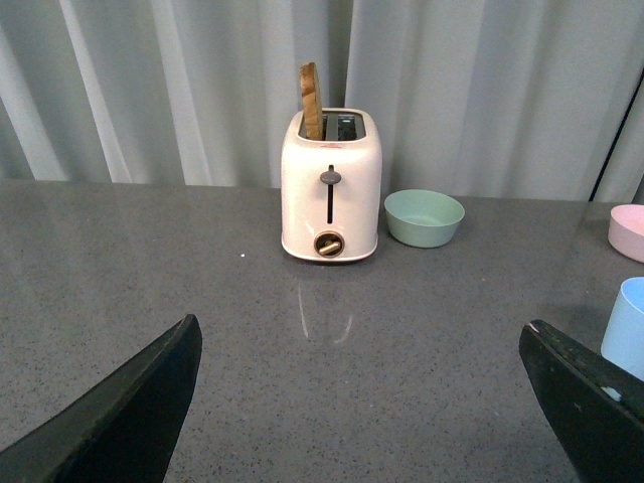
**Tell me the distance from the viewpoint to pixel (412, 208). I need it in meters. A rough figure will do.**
Pixel (412, 208) sits about 0.67 meters away.

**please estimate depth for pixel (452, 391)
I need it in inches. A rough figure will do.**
Roughly 15 inches from the viewpoint.

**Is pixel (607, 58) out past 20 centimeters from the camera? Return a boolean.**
True

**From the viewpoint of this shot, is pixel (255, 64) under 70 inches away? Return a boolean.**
True

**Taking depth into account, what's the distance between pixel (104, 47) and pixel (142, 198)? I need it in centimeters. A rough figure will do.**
That's roughly 25 centimeters.

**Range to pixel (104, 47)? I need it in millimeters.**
648 millimeters from the camera.

